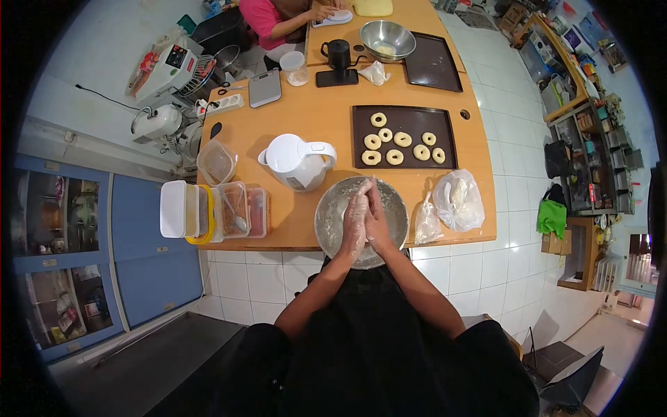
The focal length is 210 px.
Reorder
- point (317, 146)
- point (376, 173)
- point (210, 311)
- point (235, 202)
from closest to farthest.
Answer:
point (317, 146)
point (235, 202)
point (376, 173)
point (210, 311)

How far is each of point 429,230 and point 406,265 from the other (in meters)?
0.292

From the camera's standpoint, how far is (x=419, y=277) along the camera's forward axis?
400 millimetres

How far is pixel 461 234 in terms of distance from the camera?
2.190 feet

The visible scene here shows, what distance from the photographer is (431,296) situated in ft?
1.247

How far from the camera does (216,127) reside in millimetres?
734

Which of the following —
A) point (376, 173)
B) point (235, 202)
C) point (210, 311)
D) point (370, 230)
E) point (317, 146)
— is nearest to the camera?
point (370, 230)

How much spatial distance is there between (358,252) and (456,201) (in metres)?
0.403

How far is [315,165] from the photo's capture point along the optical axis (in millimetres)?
636

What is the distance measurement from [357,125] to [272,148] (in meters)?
0.330

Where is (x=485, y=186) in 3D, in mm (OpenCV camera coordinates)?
(549, -113, 651)

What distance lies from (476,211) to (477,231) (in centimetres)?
9.1

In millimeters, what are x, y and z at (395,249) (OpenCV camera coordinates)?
(117, 67, 422)

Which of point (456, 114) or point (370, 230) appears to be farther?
point (456, 114)

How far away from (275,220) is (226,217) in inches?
6.83

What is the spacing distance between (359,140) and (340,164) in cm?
10.7

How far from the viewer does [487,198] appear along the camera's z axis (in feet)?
2.127

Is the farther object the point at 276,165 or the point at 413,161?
the point at 413,161

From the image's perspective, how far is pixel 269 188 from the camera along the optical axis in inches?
28.37

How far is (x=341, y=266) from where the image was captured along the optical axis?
0.425 m

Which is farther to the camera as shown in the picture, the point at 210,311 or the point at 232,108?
the point at 210,311

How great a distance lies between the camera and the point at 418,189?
0.684 metres

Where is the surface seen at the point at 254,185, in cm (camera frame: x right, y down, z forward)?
(-29.8, -11.3, 72.4)
